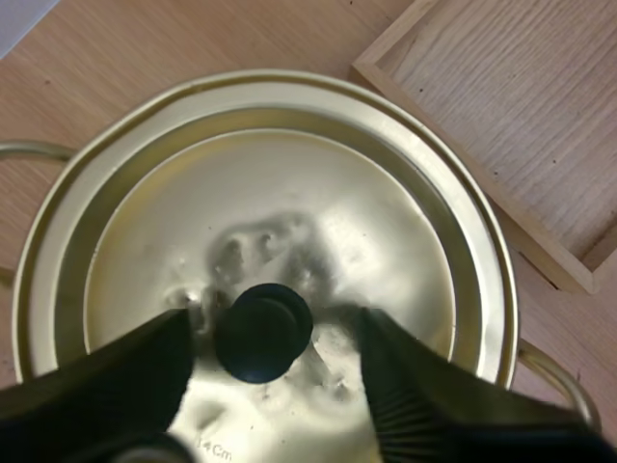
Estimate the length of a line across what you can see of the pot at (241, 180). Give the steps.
Actual span ≈ 16.7 cm
Opposite edges: (12, 312), (502, 235)
Span in pixels = √((502 − 12)² + (312 − 235)²) = 496 px
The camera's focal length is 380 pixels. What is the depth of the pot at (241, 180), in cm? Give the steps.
Distance = focal length × actual span / span in pixels = 380 × 16.7 / 496 = 12.8 cm
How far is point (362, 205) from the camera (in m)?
0.129
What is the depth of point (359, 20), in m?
0.204
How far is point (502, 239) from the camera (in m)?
0.127
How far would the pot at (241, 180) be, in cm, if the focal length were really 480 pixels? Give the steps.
Distance = focal length × actual span / span in pixels = 480 × 16.7 / 496 = 16.2 cm
